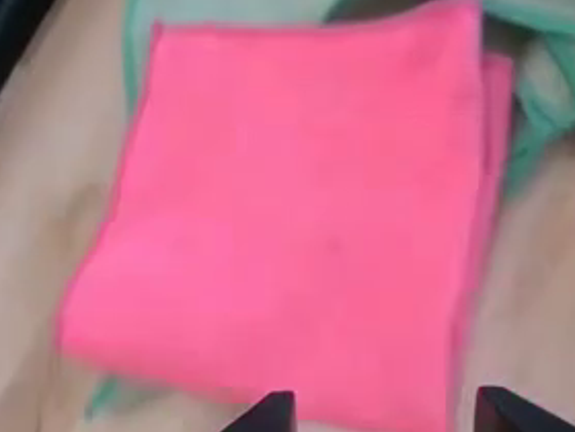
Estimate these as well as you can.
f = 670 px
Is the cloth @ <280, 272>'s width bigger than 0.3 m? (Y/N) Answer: N
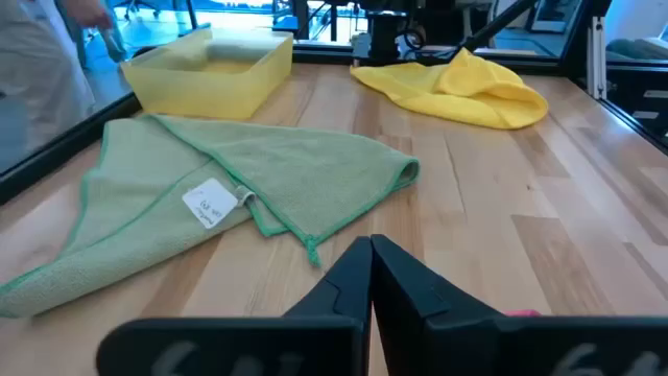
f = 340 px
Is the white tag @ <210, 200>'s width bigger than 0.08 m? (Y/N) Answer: N
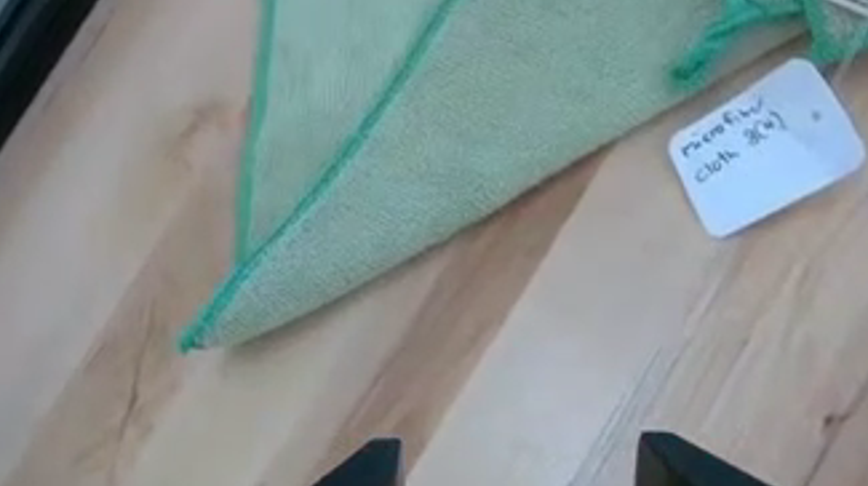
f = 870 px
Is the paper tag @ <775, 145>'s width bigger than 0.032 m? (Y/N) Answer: Y
